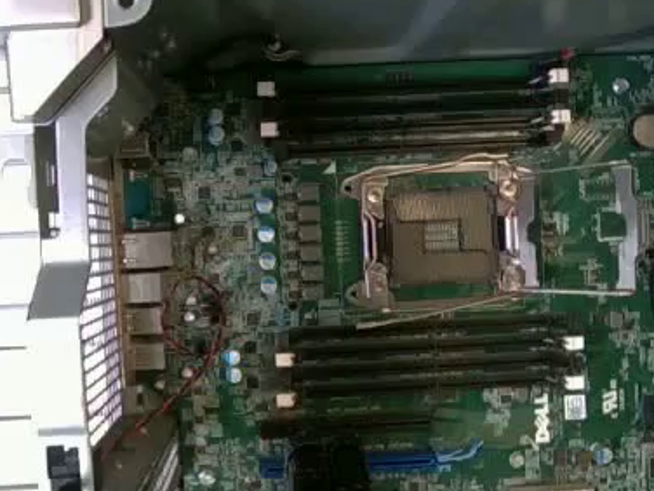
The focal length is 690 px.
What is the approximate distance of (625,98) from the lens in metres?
0.37

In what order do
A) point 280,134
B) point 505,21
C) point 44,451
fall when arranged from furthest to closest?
1. point 280,134
2. point 505,21
3. point 44,451

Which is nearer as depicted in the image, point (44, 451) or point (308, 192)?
point (44, 451)

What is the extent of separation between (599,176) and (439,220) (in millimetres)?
88

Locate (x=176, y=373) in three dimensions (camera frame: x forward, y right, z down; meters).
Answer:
(0.352, -0.079, 0.067)

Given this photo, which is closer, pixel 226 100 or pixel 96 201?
pixel 96 201

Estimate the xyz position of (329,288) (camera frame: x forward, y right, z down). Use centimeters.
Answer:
(36.0, 0.1, 2.2)

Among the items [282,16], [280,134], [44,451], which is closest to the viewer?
[44,451]

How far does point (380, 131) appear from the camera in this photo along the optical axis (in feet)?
1.18

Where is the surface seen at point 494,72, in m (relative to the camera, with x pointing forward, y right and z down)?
(0.365, 0.087, -0.090)

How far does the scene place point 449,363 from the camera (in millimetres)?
363

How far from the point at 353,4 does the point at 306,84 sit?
0.10 m

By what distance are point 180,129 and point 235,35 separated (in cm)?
7.5

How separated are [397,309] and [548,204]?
9.7cm

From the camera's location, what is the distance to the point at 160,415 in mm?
348

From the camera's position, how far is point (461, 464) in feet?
1.20

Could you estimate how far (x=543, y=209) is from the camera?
370 mm

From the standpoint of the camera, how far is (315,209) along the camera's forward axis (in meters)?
0.35

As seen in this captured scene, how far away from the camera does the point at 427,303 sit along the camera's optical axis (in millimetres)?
363

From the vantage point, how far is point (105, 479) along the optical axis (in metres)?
0.26

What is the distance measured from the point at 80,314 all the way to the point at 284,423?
0.17 m

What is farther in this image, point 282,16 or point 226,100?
point 226,100

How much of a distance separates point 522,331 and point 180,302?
0.591 ft
